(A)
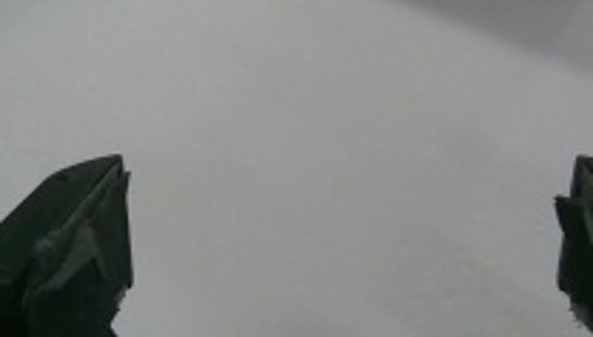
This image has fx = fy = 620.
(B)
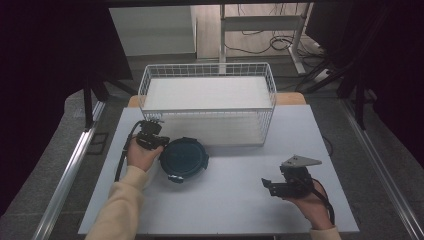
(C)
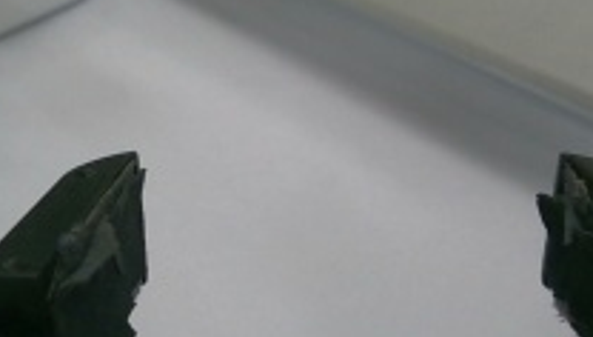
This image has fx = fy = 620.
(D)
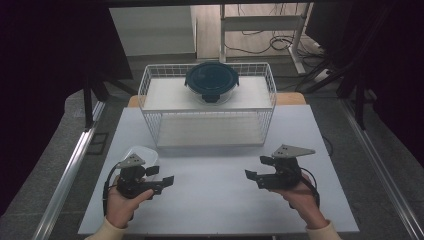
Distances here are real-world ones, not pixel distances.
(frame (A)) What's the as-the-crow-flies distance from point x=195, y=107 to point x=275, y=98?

0.027 m

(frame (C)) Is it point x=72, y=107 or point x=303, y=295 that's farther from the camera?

point x=72, y=107

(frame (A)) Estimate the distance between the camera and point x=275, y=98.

0.210 m

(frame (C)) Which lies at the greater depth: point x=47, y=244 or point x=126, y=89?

point x=126, y=89

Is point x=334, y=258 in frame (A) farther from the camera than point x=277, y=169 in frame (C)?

no

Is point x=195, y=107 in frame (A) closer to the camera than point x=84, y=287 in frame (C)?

no

